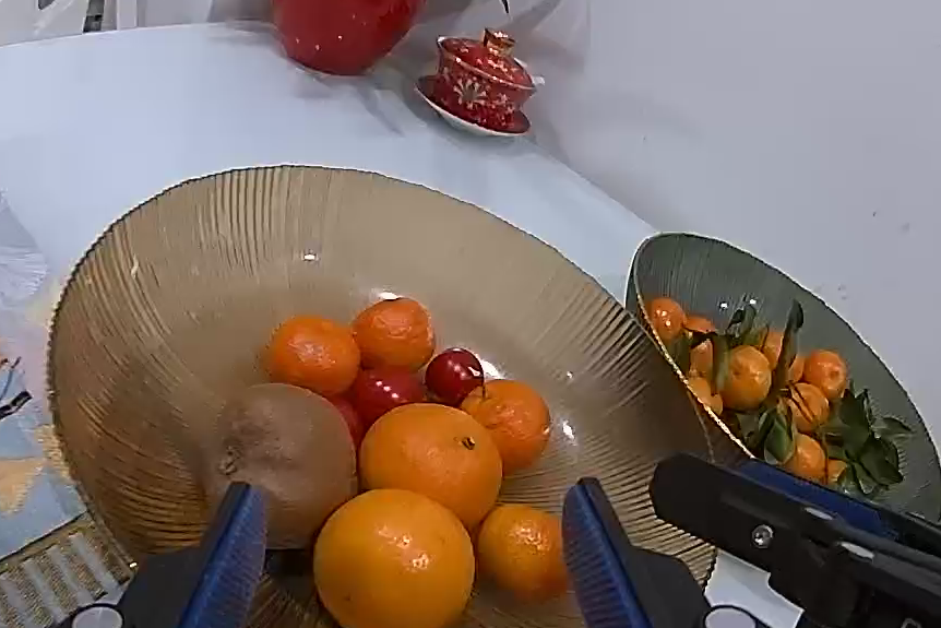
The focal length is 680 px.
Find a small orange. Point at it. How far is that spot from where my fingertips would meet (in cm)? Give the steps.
Where the fingertips would meet: at (407, 504), depth: about 13.1 cm
Small orange: at (309, 351), depth: about 29.2 cm
Forward = object depth - fingertip depth = 29.2 - 13.1 = 16.1 cm
Right of the fingertips: about -4.3 cm
Down from the fingertips: about -2.5 cm
Straight-line distance = sqrt(forward^2 + right^2 + down^2) = sqrt(16.1^2 + (-4.3)^2 + (-2.5)^2) = 16.9 cm
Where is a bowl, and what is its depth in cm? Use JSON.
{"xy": [169, 311], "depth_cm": 28.5}
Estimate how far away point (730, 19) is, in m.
0.523
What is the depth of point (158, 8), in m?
0.703
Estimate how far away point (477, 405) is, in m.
0.298
